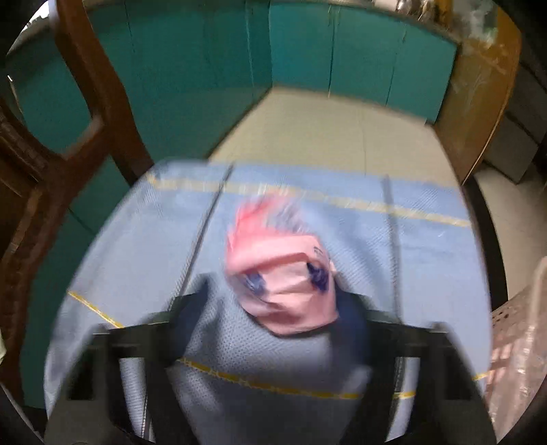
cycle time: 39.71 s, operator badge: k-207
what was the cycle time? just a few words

39.71 s

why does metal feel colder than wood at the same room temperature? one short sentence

metal conducts heat away from your skin faster than wood does.

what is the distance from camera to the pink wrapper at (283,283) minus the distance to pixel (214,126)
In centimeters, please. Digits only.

-75.8

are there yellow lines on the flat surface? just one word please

yes

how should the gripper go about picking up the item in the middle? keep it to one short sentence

close on it gently from both sides so it doesn't get crushed.

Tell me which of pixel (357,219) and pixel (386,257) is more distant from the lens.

pixel (357,219)

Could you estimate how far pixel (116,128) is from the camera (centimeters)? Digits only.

16.3

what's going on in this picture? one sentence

a blurry gripper points at a crumpled-looking pinkish item over a blue-grey surface with yellow and dark stripes, with teal panels behind it.

